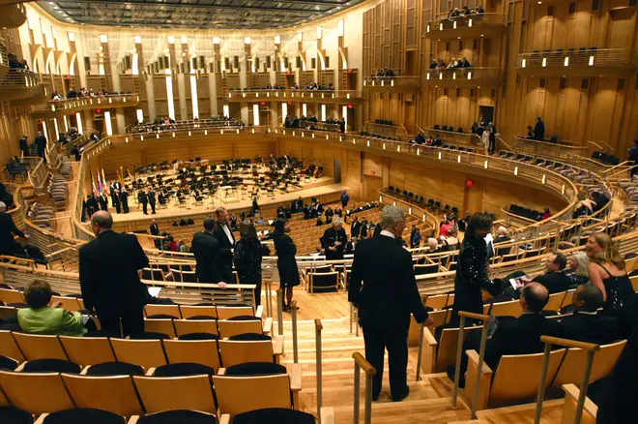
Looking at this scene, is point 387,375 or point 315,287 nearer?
point 387,375

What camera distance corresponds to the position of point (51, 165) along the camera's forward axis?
60.5 ft

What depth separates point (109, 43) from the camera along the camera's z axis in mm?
33375

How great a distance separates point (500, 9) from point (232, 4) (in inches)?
648

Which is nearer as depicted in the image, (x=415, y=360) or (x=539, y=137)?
(x=415, y=360)

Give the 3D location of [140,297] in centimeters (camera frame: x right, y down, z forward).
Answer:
(-172, 82, 434)

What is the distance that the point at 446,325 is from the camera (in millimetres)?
4664

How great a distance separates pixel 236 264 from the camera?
252 inches

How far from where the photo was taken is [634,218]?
9211 mm

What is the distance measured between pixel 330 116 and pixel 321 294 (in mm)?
27819

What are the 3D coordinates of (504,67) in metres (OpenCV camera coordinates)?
(8.52, -6.65, 20.75)

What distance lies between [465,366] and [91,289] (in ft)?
11.4

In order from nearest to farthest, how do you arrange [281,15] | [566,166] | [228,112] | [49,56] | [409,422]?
[409,422]
[566,166]
[49,56]
[281,15]
[228,112]

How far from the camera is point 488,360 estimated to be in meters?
3.79

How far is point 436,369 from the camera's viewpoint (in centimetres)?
456

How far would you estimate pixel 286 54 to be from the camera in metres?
38.3

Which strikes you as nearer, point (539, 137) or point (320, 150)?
point (539, 137)

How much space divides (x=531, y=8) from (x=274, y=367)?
20425 millimetres

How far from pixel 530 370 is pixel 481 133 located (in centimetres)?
1914

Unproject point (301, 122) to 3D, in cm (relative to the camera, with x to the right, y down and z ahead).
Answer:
(-133, -665, 3350)

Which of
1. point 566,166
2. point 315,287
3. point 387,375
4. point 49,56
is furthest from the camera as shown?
point 49,56

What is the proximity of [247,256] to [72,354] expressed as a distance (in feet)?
8.78

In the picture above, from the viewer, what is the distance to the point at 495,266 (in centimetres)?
648
